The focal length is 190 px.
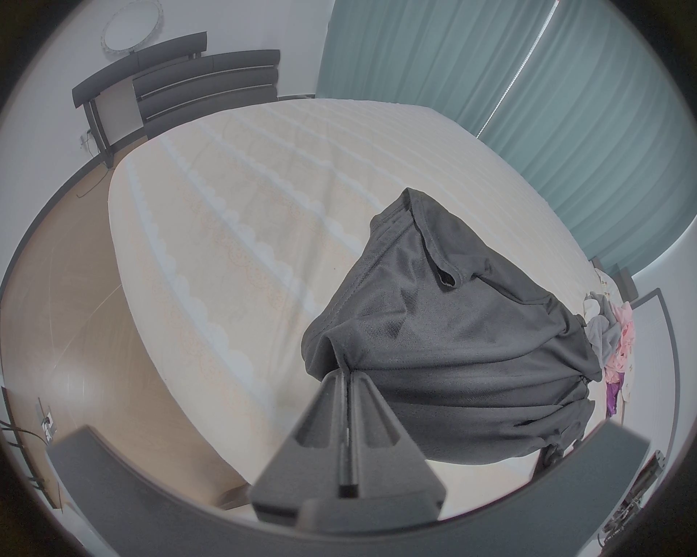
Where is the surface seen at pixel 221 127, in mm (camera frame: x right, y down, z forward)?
(-234, -282, 250)

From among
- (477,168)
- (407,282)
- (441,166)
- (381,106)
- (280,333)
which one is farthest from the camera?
(381,106)

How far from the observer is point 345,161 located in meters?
0.265

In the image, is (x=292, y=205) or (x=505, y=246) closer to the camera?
(x=292, y=205)

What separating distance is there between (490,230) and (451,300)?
0.208 metres

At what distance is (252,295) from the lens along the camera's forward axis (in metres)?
0.144

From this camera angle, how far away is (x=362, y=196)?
0.758ft

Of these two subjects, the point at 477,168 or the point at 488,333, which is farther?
the point at 477,168

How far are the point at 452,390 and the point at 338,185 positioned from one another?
0.265 m

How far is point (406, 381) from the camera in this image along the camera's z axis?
0.148 metres

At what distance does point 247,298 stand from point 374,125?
1.600 ft

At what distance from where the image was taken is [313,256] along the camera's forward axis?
174mm

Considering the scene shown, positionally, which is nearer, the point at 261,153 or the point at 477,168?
the point at 261,153

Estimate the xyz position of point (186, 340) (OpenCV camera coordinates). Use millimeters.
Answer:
(-127, 50, 116)

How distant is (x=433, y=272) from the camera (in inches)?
7.87

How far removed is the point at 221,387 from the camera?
11.0 cm

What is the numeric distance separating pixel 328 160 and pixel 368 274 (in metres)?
0.197

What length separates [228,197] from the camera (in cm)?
18.1

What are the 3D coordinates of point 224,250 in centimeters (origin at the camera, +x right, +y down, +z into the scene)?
(-11.3, -2.6, 15.4)

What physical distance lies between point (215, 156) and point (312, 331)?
0.923 ft

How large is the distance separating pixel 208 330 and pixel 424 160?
1.496ft

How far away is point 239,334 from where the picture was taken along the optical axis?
5.06 inches

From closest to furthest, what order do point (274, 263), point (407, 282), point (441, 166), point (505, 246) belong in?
1. point (274, 263)
2. point (407, 282)
3. point (505, 246)
4. point (441, 166)
